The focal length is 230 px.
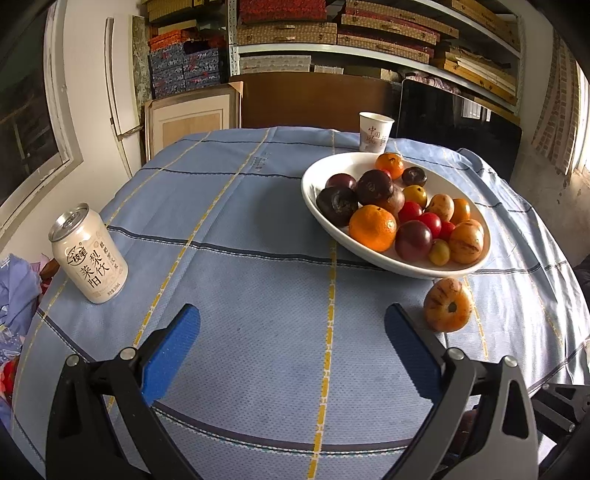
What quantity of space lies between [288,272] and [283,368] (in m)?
0.090

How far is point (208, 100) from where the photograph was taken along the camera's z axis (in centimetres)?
102.9

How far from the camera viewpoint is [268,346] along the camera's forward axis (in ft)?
0.520

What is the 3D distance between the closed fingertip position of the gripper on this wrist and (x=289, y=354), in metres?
0.053

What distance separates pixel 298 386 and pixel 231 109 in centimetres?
128.3

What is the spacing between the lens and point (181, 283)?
199 mm

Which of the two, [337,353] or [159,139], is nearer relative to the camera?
[337,353]

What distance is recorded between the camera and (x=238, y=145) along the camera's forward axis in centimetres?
45.9

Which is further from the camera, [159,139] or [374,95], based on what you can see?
[159,139]

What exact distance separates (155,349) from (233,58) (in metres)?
1.408

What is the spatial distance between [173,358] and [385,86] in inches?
54.17

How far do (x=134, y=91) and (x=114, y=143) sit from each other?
0.378m

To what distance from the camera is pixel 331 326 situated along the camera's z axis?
0.171 metres

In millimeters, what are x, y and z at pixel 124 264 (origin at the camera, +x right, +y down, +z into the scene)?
(-181, 22, 195)

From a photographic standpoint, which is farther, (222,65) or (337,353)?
(222,65)

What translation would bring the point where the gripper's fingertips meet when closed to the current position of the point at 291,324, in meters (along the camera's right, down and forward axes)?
(0.000, 0.030, 0.042)

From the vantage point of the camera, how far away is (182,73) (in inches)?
39.78

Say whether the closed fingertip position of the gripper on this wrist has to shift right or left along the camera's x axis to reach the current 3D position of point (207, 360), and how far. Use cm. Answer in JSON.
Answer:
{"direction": "left", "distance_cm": 6.4}

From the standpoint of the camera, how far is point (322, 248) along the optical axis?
0.766 ft

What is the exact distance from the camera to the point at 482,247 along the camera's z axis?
174mm

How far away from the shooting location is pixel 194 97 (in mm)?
1024

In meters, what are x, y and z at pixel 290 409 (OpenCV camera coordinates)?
(-0.001, 0.112, 0.124)

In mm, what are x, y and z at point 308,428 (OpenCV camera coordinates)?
(11, 122, 113)

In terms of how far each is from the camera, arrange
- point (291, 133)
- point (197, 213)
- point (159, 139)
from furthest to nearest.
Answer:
point (159, 139) → point (291, 133) → point (197, 213)

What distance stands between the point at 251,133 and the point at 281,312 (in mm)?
483

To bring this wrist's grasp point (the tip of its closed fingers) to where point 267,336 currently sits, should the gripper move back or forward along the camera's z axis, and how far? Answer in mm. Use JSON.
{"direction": "forward", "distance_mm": 35}

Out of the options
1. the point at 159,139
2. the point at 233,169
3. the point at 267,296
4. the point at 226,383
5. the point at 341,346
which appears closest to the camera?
the point at 226,383
